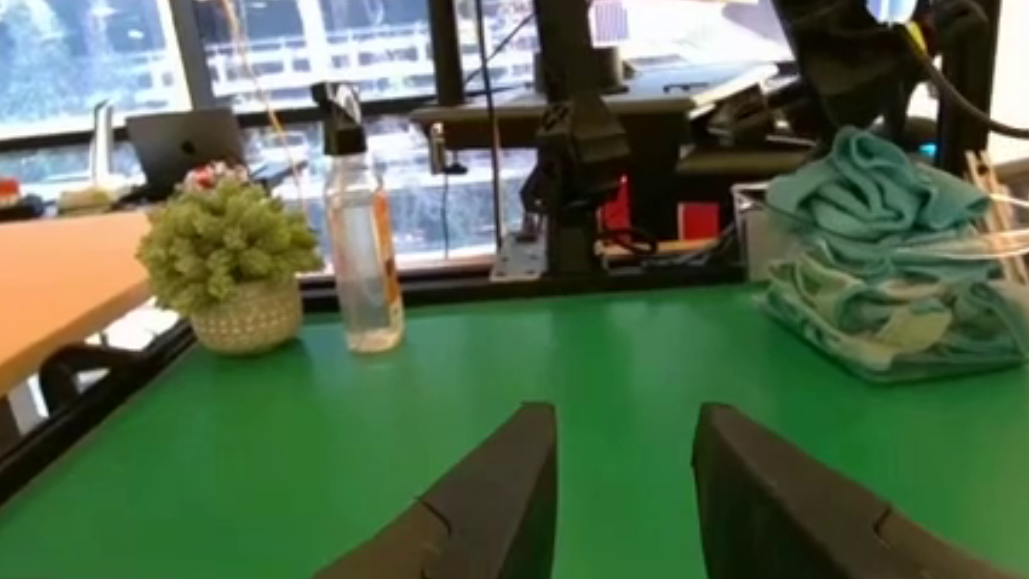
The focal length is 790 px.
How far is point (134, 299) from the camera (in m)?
0.870
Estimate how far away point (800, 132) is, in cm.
57.6
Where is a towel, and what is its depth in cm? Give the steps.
Location: (909, 313)
Edge pixels: (852, 367), (952, 178)
Size in pixels = √((952 − 852)² + (367 − 178)²) = 214 px
Actual size ≈ 13.7 cm
Depth = focal length × actual size / size in pixels = 790 × 13.7 / 214 = 50.6 cm
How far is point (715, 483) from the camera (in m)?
0.091
